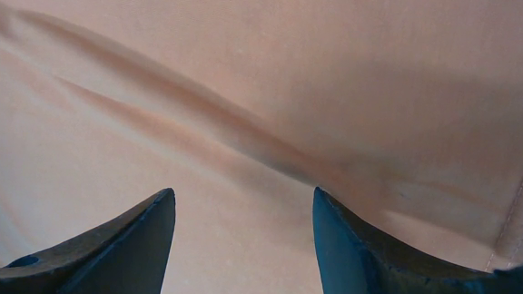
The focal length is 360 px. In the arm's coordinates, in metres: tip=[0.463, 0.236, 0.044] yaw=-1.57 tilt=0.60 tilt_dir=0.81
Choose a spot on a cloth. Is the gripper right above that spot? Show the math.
Cloth: pixel (239, 73)
Spot straight below the gripper: (267, 170)
Error right in the image: about -0.013 m
Error up in the image: about 0.046 m
Image right, in the arm's axes = (cos(yaw), sin(yaw)) = (cos(-1.57), sin(-1.57)) = (0.001, -1.000)
Image up, in the arm's axes = (-sin(yaw), cos(yaw)) = (1.000, 0.001)
Move = error right * image right + error up * image up = -0.013 * (0.001, -1.000) + 0.046 * (1.000, 0.001) = (0.046, 0.013) m
Target = tip + move = (0.463, 0.236) + (0.046, 0.013) = (0.509, 0.249) m
Length of the move = sqrt(0.046^2 + 0.013^2) = 0.048 m
Lined up (within 0.02 m)? 0.048 >= 0.02, so no
